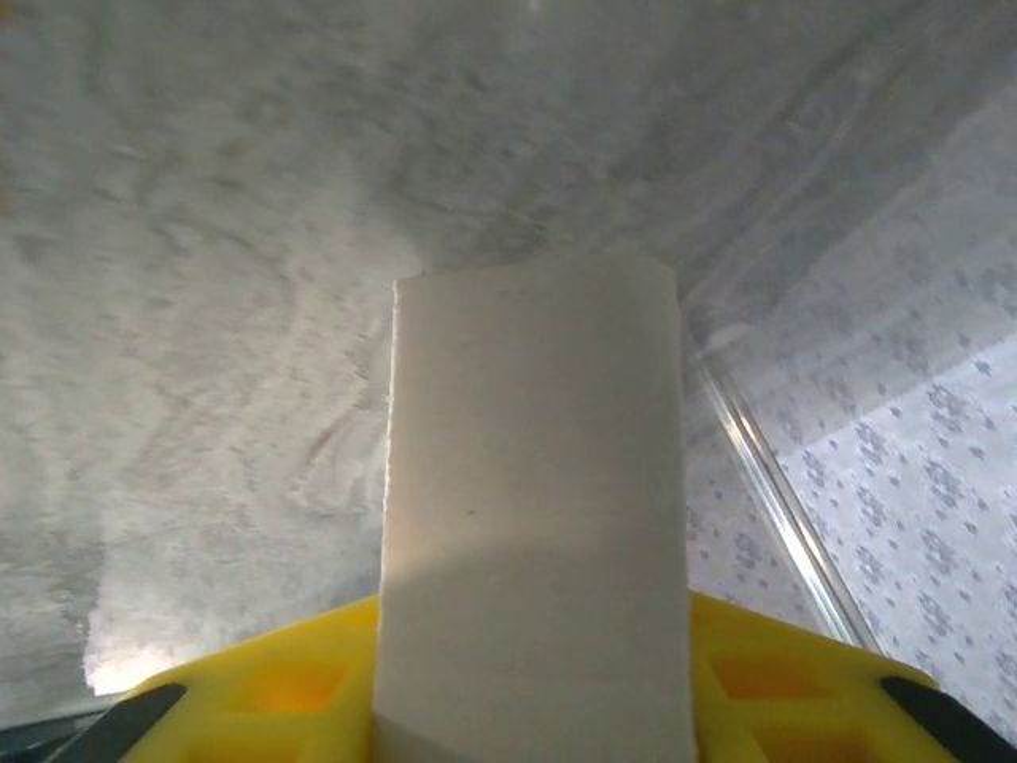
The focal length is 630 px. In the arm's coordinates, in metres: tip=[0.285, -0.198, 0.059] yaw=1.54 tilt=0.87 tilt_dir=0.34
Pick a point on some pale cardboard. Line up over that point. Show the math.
Pale cardboard: pixel (534, 635)
Going straight down, the gripper lands at: (415, 347)
Error right in the image ~ 0.001 m
Error up in the image ~ 0.035 m (as if seen from straight overhead; perspective puts the point's pixel below the landing spot)
Image right, in the arm's axes = (cos(yaw), sin(yaw)) = (cos(1.54), sin(1.54)) = (0.031, 1.000)
Image up, in the arm's axes = (-sin(yaw), cos(yaw)) = (-1.000, 0.031)
Move = error right * image right + error up * image up = 0.001 * (0.031, 1.000) + 0.035 * (-1.000, 0.031) = (-0.035, 0.002) m
New position = tip + move = (0.285, -0.198) + (-0.035, 0.002) = (0.250, -0.196) m
Distance to move = sqrt((-0.035)**2 + 0.002**2) = 0.035 m
Already lined up (within 0.02 m)? 0.035 >= 0.02, so no
